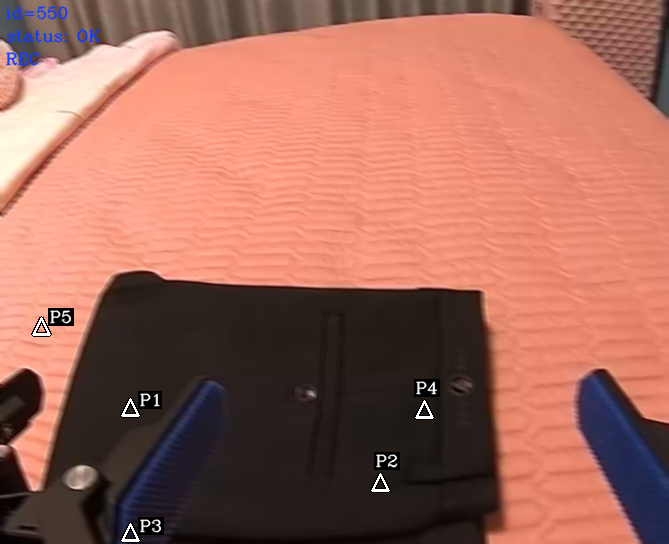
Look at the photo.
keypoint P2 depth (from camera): 26.8cm
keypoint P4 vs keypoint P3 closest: Keypoint P3
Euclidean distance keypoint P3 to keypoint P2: 22.2cm
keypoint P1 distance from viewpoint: 33.5cm
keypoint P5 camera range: 46.5cm
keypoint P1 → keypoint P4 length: 22.1cm
